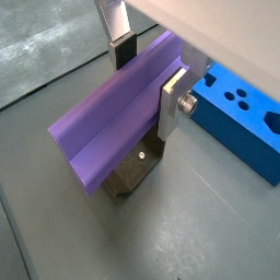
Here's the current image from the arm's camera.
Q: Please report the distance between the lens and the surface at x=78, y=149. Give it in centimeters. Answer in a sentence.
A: Relative to the camera, the surface at x=78, y=149 sits at a depth of 12.5 cm.
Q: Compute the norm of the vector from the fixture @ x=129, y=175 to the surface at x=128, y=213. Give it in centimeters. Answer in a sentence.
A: Measured in 3D, the distance from the fixture @ x=129, y=175 to the surface at x=128, y=213 is 4.5 cm.
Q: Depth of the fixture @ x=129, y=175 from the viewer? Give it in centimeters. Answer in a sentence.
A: The distance between the lens and the fixture @ x=129, y=175 is 27.4 cm.
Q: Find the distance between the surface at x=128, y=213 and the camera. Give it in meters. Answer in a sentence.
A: The surface at x=128, y=213 has a depth from the camera of 0.251 m.
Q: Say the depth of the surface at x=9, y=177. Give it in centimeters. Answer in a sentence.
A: The z-distance from the camera to the surface at x=9, y=177 is 27.4 cm.
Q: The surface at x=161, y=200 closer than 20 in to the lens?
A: yes
